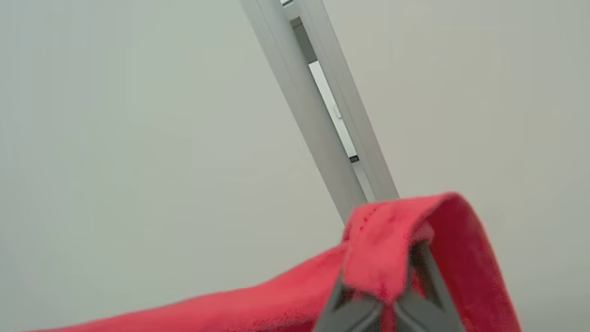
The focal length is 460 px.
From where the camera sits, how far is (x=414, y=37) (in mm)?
483

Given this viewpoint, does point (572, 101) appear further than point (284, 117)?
No

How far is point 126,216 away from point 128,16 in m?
0.284

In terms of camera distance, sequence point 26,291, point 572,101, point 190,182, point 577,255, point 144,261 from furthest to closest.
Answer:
point 26,291
point 144,261
point 190,182
point 577,255
point 572,101

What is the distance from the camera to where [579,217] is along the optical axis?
47.0 cm

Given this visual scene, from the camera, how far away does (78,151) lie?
0.719 metres

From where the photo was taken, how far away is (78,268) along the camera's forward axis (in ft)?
2.654

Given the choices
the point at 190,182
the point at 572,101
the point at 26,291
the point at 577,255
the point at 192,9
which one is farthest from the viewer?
the point at 26,291

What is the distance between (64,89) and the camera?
0.690m

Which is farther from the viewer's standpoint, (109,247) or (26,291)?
(26,291)

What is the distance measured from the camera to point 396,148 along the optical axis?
0.530 m

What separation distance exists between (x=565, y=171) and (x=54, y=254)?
78.0cm

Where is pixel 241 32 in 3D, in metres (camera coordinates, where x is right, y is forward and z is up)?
(-0.059, 0.564, 0.153)

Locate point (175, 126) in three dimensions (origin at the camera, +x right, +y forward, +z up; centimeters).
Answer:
(-15.1, 63.8, 5.0)

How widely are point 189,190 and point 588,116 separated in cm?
50.3

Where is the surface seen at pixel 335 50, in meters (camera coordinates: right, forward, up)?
(0.046, 0.524, 0.128)

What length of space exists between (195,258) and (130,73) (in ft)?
0.882

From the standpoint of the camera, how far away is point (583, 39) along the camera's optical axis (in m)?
0.418

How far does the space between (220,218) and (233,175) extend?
0.229 feet

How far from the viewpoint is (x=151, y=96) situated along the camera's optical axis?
63.8cm

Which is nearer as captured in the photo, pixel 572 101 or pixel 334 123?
pixel 572 101

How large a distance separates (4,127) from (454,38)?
0.660 meters

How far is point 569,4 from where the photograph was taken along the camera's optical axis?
415mm
